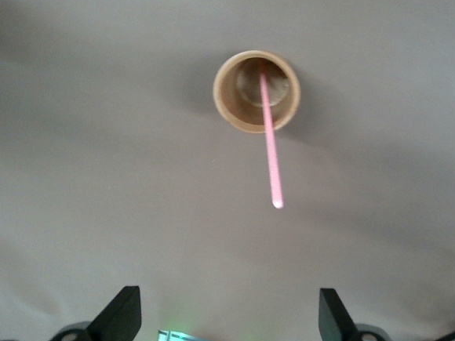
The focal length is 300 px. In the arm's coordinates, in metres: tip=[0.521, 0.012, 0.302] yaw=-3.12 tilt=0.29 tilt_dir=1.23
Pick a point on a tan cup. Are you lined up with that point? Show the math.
Tan cup: pixel (236, 88)
Where the gripper would land: (264, 146)
Gap right in the image ≈ -0.034 m
Gap up in the image ≈ 0.084 m
Image right, in the arm's axes = (cos(yaw), sin(yaw)) = (cos(-3.12), sin(-3.12)) = (-1.000, -0.022)
Image up, in the arm's axes = (-sin(yaw), cos(yaw)) = (0.022, -1.000)
Move = gap right × image right + gap up × image up = -0.034 × (-1.000, -0.022) + 0.084 × (0.022, -1.000) = (0.036, -0.083) m
Goal = tip + move = (0.521, 0.012) + (0.036, -0.083) = (0.557, -0.071) m
Length of the move = √(0.036² + (-0.083)²) = 0.090 m
Lined up (within 0.02 m)? 0.090 ≥ 0.02, so no
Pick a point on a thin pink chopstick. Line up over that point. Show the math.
Thin pink chopstick: pixel (276, 190)
Where the gripper would land: (264, 146)
Gap right in the image ≈ 0.021 m
Gap up in the image ≈ 0.017 m (measured parallel to the ground, though from here the point appears below the landing spot)
Image right, in the arm's axes = (cos(yaw), sin(yaw)) = (cos(-3.12), sin(-3.12)) = (-1.000, -0.022)
Image up, in the arm's axes = (-sin(yaw), cos(yaw)) = (0.022, -1.000)
Move = gap right × image right + gap up × image up = 0.021 × (-1.000, -0.022) + 0.017 × (0.022, -1.000) = (-0.021, -0.017) m
Goal = tip + move = (0.521, 0.012) + (-0.021, -0.017) = (0.500, -0.005) m
Length of the move = √((-0.021)² + (-0.017)²) = 0.027 m
Lined up before the move (within 0.02 m)? 0.027 ≥ 0.02, so no
